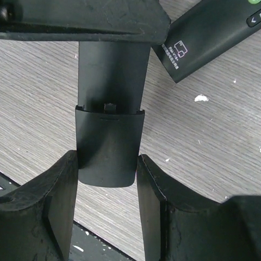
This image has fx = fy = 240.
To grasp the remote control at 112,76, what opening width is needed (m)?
I'd put it at 0.039 meters.
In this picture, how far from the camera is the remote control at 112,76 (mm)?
121 millimeters or so.
